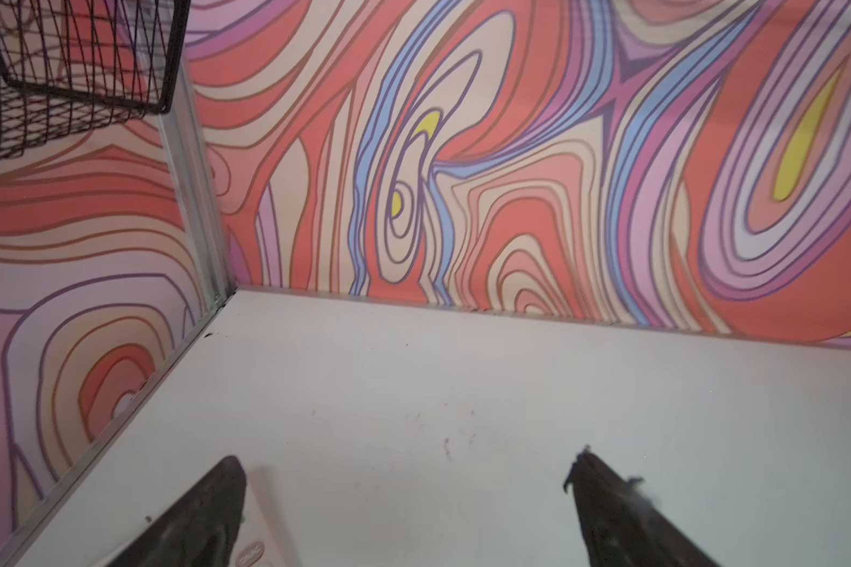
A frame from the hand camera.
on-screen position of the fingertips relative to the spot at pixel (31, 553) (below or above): above
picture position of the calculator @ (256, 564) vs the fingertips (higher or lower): lower
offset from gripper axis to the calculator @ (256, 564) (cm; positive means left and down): [+10, +18]
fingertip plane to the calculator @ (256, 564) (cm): 7
